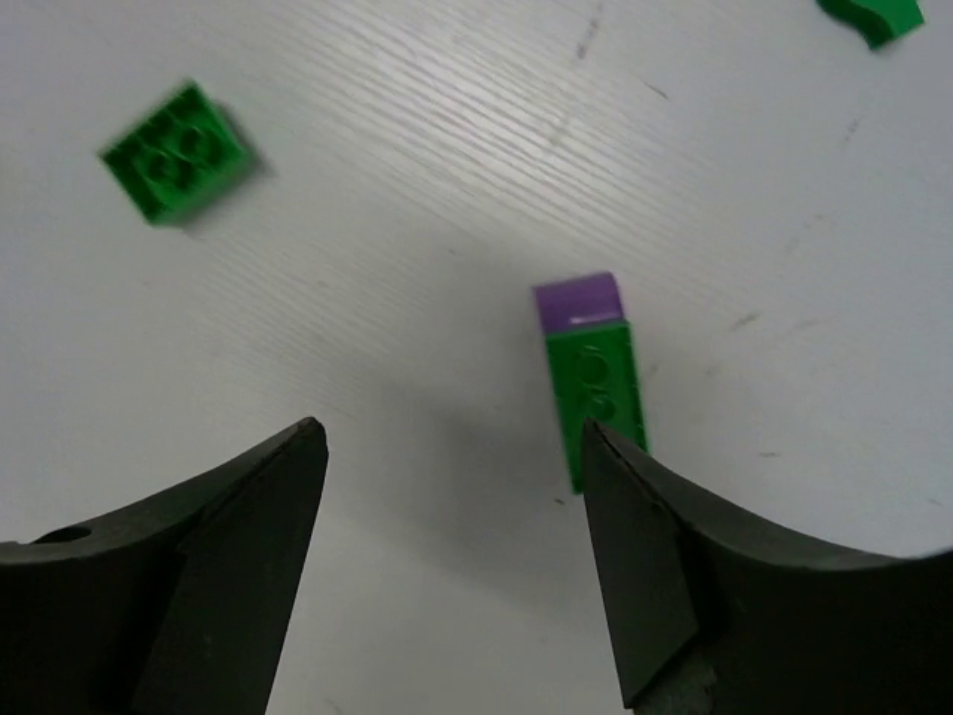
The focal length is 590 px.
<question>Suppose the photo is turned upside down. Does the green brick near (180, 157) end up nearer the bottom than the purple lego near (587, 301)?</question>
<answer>Yes</answer>
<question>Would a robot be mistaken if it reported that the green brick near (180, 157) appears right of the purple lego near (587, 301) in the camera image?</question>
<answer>Yes</answer>
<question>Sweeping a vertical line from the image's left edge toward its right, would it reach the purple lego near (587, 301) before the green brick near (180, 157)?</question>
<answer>No</answer>
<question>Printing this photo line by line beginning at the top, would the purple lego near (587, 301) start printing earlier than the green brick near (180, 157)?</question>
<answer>No</answer>
